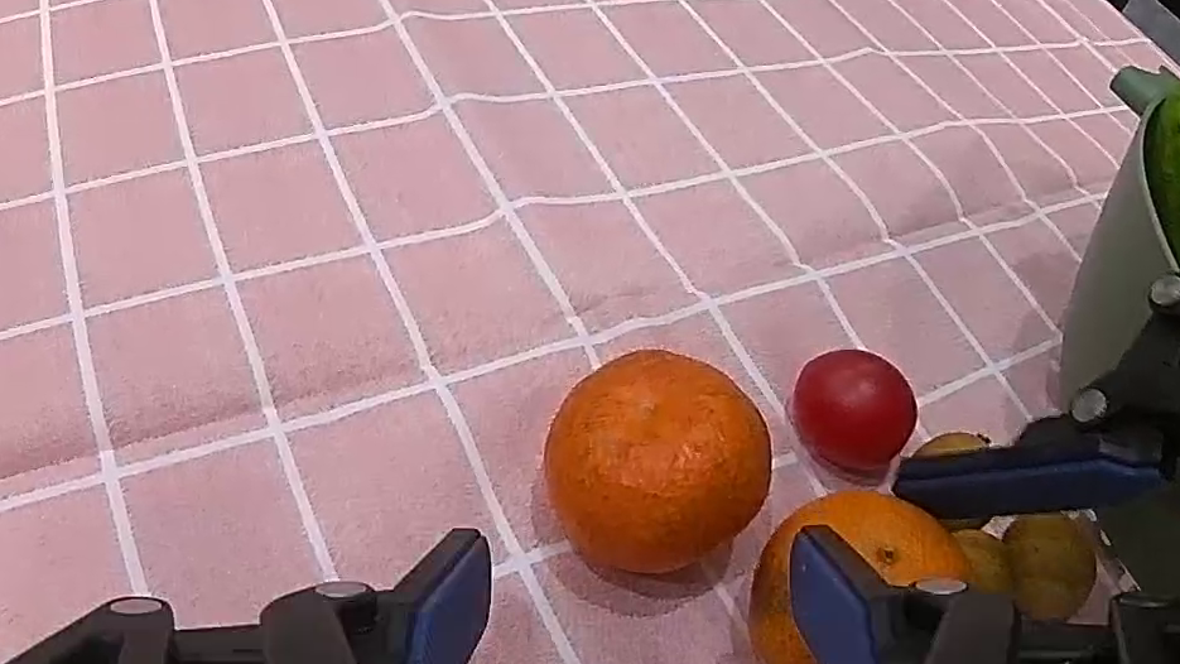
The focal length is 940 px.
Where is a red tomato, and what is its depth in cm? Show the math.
Location: (849, 407)
Opposite edges: (826, 462), (879, 356)
Apparent size = sqrt((879 - 826)^2 + (462 - 356)^2) = 119 px
Real size ≈ 2.9 cm
Depth = focal length * real size / apparent size = 940 * 2.9 / 119 = 22.9 cm
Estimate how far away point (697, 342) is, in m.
0.24
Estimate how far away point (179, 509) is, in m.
0.17
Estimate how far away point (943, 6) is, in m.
0.42
